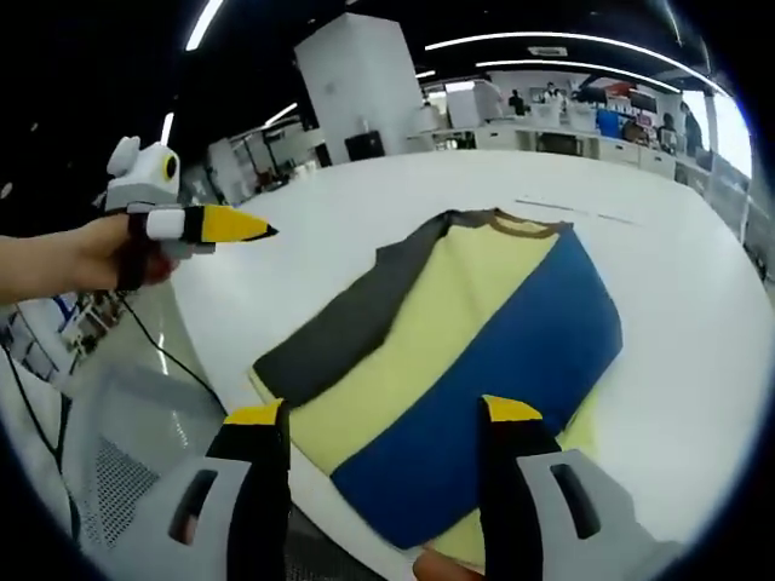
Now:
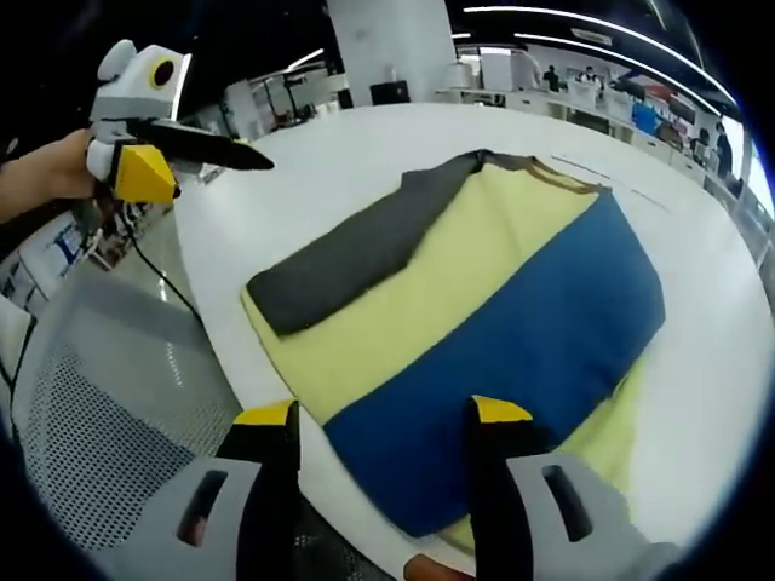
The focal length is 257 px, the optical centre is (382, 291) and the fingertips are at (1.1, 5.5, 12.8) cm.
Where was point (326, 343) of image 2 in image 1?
[326, 410]
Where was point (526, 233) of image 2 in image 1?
[488, 293]
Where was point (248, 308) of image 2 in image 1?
[258, 386]
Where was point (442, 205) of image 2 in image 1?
[414, 275]
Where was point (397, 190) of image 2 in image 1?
[373, 268]
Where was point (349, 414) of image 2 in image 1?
[352, 464]
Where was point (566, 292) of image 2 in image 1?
[528, 341]
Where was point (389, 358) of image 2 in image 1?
[380, 416]
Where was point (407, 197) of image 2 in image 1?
[382, 273]
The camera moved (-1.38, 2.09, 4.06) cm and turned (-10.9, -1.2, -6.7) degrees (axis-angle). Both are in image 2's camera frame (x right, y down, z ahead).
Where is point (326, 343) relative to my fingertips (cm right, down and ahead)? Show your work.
Match in image 1: (326, 410)
Lens distortion: small
Corrected for the turn = (326, 410) rotated by (10.9, 1.2, 6.7) degrees = (325, 348)
Parallax in y = 348 − 343 = 5 px, too small to triangulate
Estimated depth ≈ 17.2 cm
Right of the camera ≈ -3.9 cm
Down from the camera ≈ 3.6 cm
Offset = (right, down, depth) − fingertips = (-3.9, 3.6, 17.2) − (1.1, 5.5, 12.8) = (-5.0, -1.9, 4.4) cm
Between the fingers? no
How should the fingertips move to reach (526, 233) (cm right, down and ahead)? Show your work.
Match in image 1: (488, 293)
Lens distortion: too large to triangulate
Estimated depth ≈ 20.7 cm
Right of the camera ≈ 13.3 cm
Down from the camera ≈ -5.4 cm
Offset = (right, down, depth) − fingertips = (13.3, -5.4, 20.7) − (1.1, 5.5, 12.8) = (12.2, -10.9, 7.9) cm
Between the fingers? no
